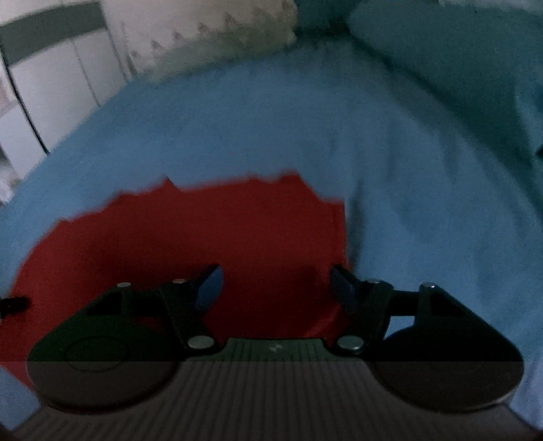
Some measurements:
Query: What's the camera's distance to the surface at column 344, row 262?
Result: 7.3 inches
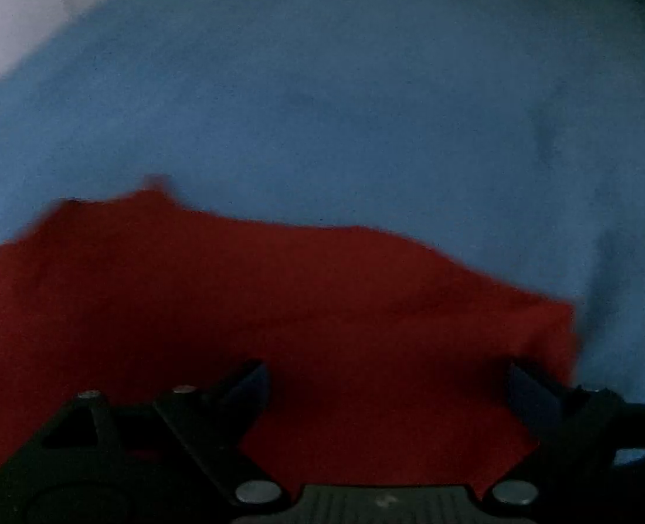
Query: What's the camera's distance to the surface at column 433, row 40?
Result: 13.2 inches
